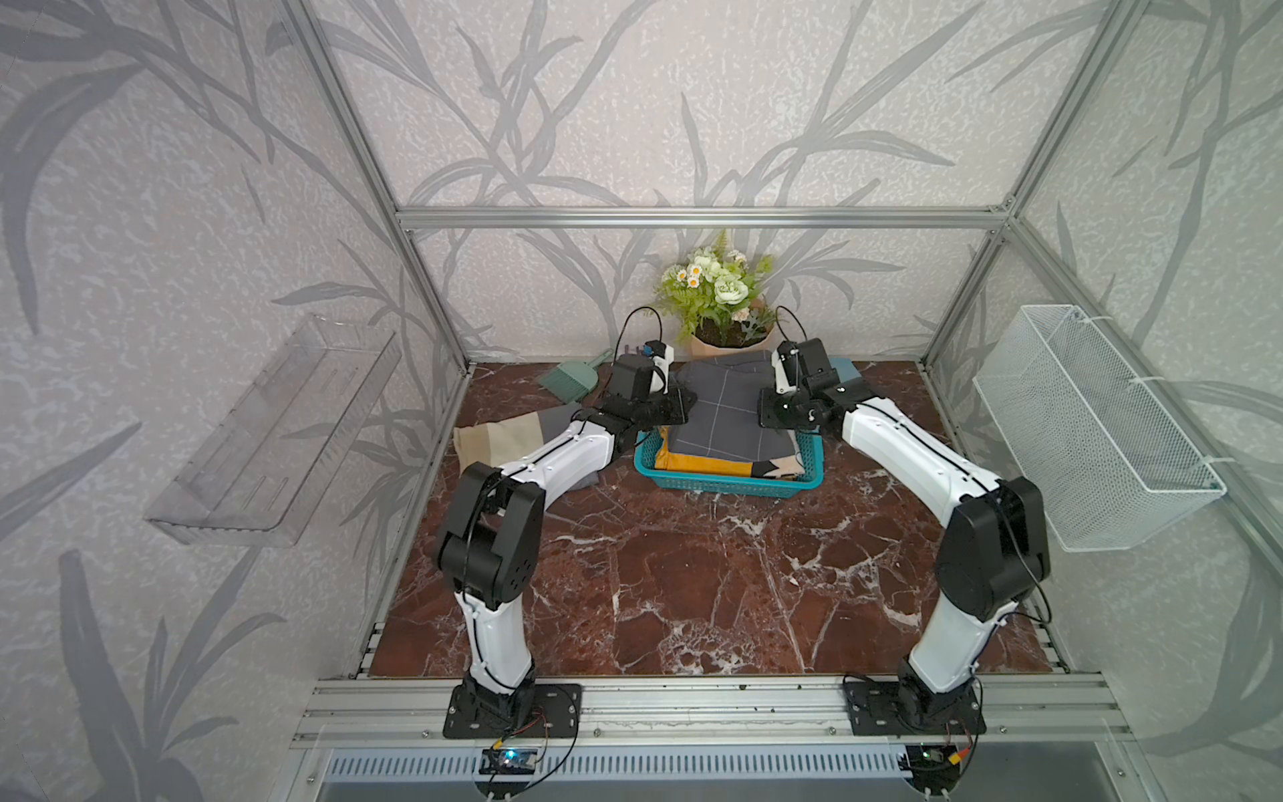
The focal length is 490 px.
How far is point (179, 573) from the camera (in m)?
0.570
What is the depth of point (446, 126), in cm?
85.0
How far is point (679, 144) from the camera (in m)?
0.881
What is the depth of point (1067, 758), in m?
0.716
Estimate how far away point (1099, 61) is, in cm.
75.5
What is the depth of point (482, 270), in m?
1.073
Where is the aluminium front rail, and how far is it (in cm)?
(333, 711), 76.8 cm
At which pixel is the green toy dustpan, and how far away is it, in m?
(570, 381), 1.187 m
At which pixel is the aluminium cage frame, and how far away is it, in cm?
(1266, 509), 55.8 cm
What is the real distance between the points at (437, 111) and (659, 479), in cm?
75.5
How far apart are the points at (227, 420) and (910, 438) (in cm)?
83.7
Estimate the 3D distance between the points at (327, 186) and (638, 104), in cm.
53.1
